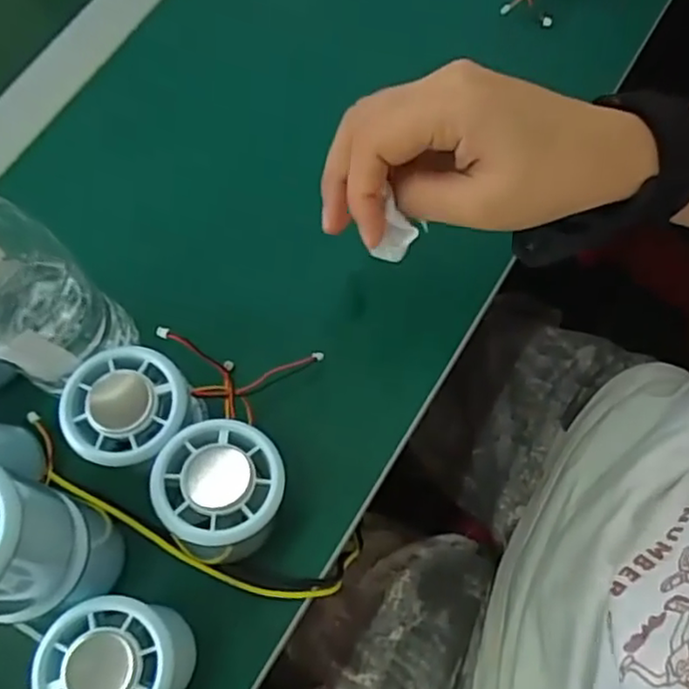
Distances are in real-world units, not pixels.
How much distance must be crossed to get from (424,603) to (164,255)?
0.33 m

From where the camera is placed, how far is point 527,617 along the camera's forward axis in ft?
1.40

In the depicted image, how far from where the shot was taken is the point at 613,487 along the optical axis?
1.378 feet

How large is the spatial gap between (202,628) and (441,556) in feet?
0.86

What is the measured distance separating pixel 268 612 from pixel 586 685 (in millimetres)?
188

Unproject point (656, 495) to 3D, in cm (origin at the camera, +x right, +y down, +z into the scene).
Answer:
(19.1, 9.3, 38.9)

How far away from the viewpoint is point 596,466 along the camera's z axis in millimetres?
460

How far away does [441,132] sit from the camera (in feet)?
0.88

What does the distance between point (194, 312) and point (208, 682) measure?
27.3 cm

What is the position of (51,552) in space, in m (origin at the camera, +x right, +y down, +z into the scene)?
(-0.123, 0.090, 0.289)

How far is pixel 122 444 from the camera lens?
31.9 cm

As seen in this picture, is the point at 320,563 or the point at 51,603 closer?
the point at 51,603

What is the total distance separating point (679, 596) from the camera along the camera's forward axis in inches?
12.30

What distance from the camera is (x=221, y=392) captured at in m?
0.34

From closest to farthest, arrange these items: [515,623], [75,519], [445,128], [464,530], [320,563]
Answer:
[445,128], [75,519], [320,563], [515,623], [464,530]

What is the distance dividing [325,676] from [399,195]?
38.4 cm

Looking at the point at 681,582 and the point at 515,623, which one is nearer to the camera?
the point at 681,582

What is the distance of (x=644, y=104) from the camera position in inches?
11.72

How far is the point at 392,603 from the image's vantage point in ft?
1.66

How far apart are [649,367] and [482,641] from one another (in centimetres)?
24.5

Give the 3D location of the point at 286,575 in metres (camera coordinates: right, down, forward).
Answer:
(-0.029, 0.121, 0.344)

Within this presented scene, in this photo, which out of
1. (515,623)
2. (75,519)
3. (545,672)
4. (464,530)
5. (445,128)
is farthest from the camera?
(464,530)
